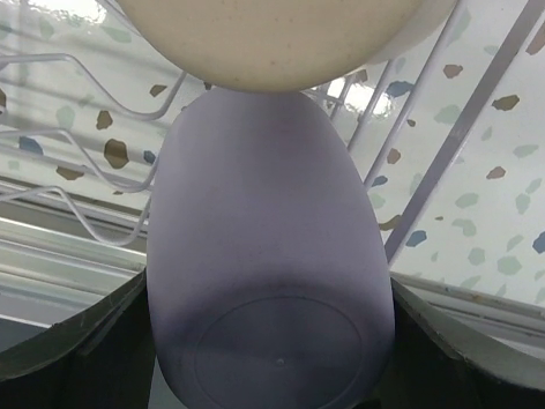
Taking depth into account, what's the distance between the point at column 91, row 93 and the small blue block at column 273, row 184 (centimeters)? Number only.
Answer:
No small blue block visible
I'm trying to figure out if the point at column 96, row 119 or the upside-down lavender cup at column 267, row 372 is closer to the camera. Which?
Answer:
upside-down lavender cup at column 267, row 372
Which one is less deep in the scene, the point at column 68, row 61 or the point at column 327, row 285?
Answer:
point at column 327, row 285
